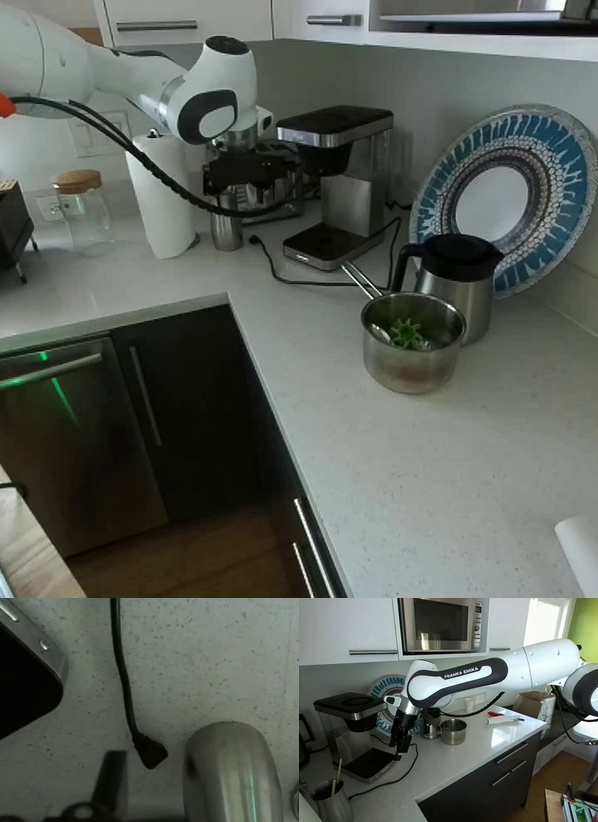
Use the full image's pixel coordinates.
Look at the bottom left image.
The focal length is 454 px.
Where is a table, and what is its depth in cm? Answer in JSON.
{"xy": [257, 634], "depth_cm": 34.3}
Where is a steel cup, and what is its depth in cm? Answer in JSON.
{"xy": [233, 795], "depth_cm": 36.4}
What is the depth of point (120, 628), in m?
0.327
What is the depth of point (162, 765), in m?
0.448
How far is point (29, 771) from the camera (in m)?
0.453
